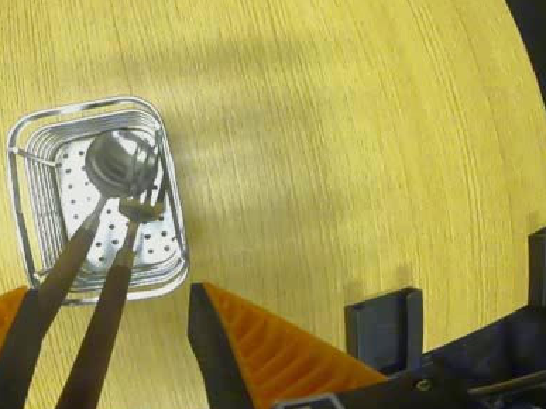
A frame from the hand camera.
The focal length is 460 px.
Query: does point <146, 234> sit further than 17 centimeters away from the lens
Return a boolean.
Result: True
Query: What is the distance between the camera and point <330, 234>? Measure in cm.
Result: 32.6 centimeters.
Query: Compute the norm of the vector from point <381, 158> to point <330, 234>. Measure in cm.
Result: 7.3 centimeters.
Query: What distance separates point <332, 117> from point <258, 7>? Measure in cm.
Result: 10.8 centimeters.
